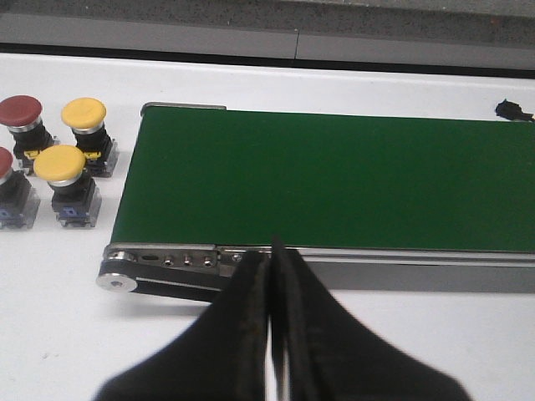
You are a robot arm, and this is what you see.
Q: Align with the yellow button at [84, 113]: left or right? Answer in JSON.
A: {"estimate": "left"}
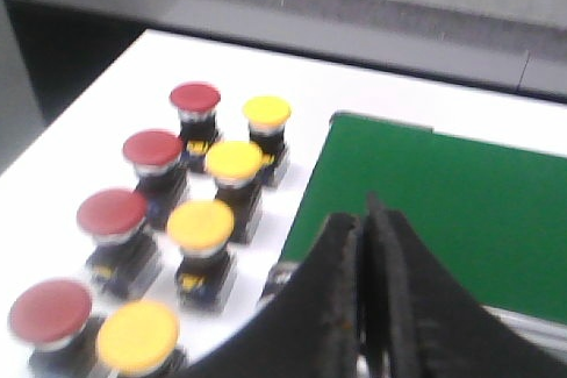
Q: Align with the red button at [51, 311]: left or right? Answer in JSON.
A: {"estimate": "left"}
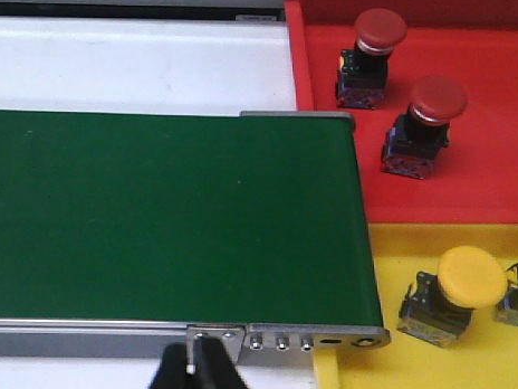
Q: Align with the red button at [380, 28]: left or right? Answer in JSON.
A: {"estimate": "right"}
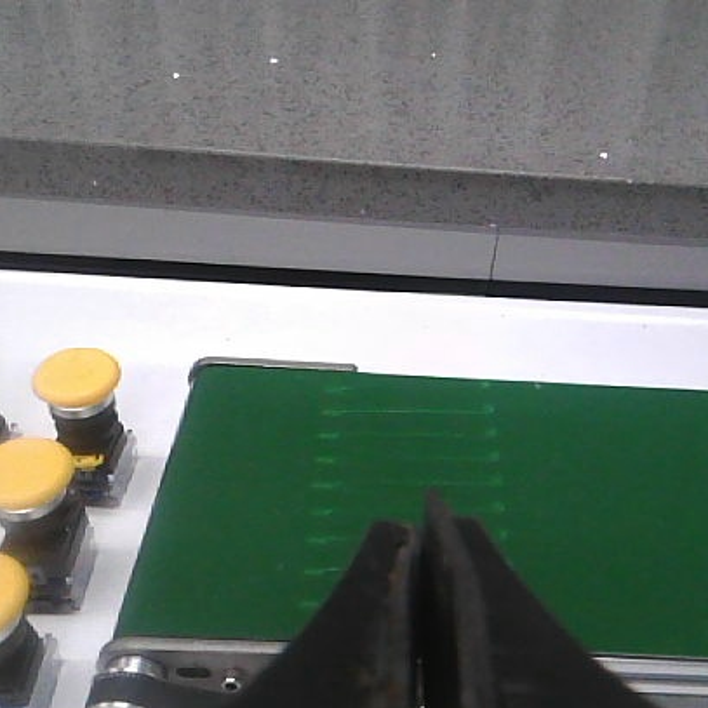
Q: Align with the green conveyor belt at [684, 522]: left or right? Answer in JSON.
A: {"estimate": "right"}
